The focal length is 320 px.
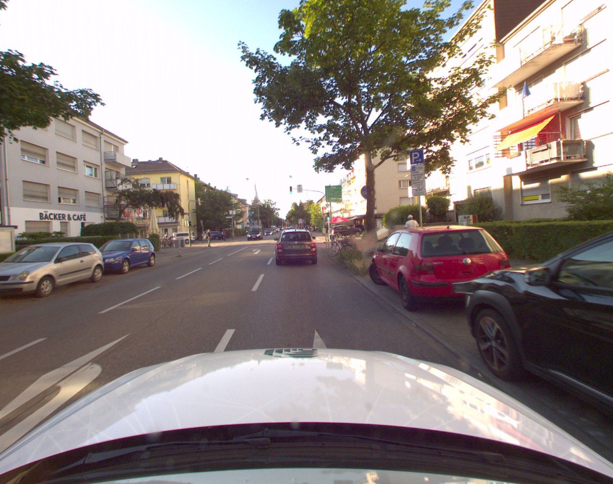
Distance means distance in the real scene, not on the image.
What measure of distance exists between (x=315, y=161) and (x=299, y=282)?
25.8 ft

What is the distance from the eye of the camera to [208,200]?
5824 cm

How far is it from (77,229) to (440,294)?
3115cm

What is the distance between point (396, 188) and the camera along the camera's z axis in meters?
53.7

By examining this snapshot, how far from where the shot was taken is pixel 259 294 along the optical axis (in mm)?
7461

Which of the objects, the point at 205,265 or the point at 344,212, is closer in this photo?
the point at 205,265

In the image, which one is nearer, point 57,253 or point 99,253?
point 57,253

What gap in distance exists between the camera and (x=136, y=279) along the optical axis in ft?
36.5

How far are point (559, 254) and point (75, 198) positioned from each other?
110 feet

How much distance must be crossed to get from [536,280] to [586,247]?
42cm

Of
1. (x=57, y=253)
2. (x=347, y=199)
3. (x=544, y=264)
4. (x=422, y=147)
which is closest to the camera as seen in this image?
(x=544, y=264)

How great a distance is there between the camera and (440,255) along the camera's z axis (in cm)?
533

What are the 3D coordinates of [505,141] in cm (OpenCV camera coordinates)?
(1189, -604, 2007)

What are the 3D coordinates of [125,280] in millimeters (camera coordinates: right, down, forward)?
(-6458, 1347, 11151)

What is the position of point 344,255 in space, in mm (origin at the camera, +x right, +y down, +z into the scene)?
(1371, 485, 12362)

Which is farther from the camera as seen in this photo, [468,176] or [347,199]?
[347,199]

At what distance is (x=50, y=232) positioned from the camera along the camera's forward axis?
2391cm

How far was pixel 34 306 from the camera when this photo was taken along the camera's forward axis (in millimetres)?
7442

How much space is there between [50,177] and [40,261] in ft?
66.1

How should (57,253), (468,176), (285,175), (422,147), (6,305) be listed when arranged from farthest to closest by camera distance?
(285,175) > (468,176) > (422,147) > (57,253) > (6,305)

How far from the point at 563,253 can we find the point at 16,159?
95.1ft

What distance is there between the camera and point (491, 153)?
73.5 ft

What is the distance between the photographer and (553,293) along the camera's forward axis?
8.59ft
